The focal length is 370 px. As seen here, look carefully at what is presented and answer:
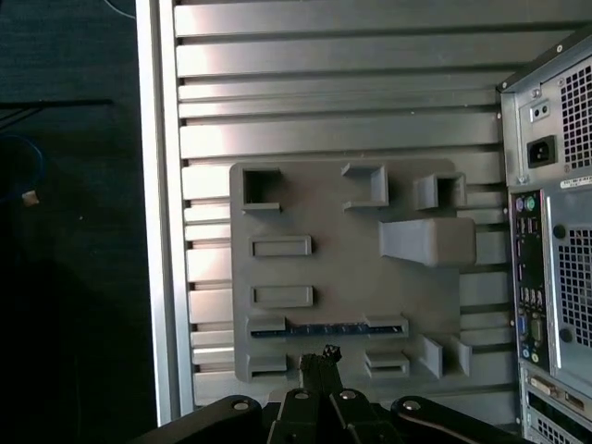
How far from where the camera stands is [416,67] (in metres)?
0.360

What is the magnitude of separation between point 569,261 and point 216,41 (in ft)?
1.198

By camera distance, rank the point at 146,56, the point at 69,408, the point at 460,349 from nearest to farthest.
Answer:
the point at 460,349, the point at 146,56, the point at 69,408

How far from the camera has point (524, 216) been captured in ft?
1.086

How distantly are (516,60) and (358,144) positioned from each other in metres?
0.181

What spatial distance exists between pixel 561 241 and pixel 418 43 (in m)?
0.226

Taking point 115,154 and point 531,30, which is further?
point 115,154

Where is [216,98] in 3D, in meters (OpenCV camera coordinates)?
(-0.076, -0.126, 0.358)

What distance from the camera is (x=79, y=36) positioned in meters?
1.206

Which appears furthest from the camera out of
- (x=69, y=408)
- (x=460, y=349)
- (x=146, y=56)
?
(x=69, y=408)

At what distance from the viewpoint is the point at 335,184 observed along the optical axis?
1.147 ft

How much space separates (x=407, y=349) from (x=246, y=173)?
0.735 ft

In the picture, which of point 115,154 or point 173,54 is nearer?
point 173,54

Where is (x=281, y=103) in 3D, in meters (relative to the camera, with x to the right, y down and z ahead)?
(-0.013, -0.121, 0.356)

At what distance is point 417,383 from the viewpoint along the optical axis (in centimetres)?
35.4

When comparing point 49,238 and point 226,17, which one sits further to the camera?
point 49,238

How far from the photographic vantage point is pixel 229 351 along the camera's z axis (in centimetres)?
35.2

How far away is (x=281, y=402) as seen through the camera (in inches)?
4.40

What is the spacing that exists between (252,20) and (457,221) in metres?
0.281

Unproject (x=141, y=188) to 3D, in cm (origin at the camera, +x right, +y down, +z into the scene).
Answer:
(-49.8, -12.6, 118.4)

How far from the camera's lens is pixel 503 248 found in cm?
36.0

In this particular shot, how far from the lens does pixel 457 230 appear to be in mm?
212

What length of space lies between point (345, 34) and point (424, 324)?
0.964 feet
